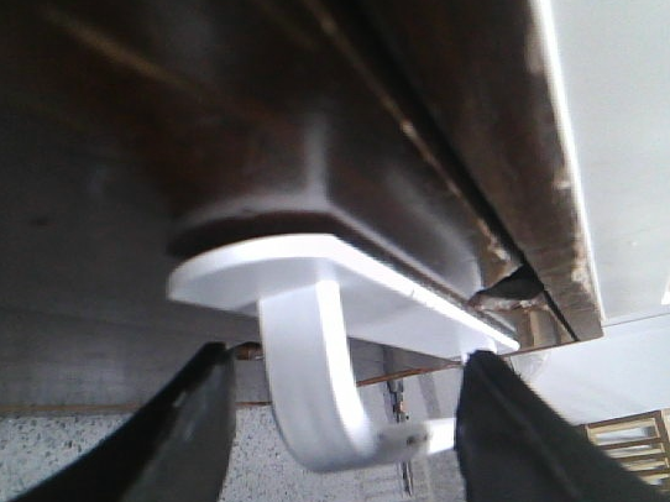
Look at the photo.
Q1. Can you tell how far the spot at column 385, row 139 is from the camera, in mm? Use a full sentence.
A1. The camera is separated from the spot at column 385, row 139 by 69 millimetres.

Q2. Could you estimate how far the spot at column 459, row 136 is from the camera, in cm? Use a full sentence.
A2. From the viewpoint of this photo, the spot at column 459, row 136 is 7.1 centimetres away.

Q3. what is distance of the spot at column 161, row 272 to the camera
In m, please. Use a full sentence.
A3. The spot at column 161, row 272 lies at roughly 0.099 metres from the camera.

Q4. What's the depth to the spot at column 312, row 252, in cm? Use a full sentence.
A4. Seen from the camera, the spot at column 312, row 252 lies at a depth of 9.1 centimetres.

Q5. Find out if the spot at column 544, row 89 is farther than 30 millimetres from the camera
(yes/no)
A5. Yes

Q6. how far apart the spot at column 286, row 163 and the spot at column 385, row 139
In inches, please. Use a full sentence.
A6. The Euclidean distance from the spot at column 286, row 163 to the spot at column 385, row 139 measures 0.5 inches.

